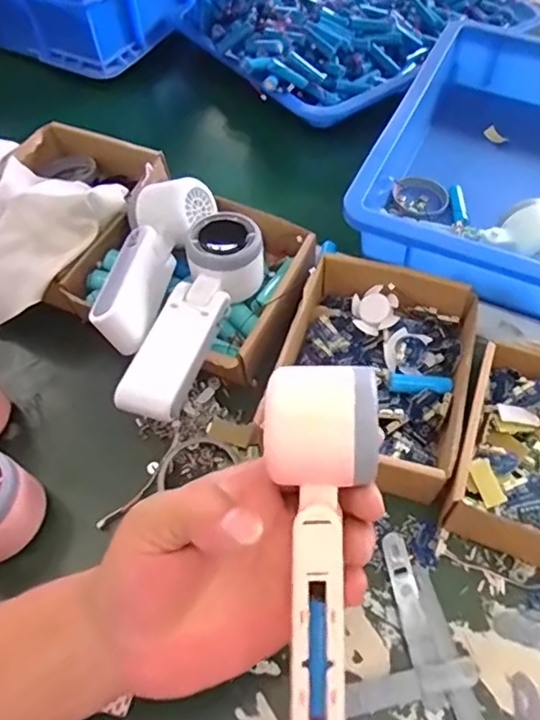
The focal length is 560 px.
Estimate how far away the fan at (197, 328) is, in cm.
41.6
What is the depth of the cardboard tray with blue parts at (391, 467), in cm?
43.2
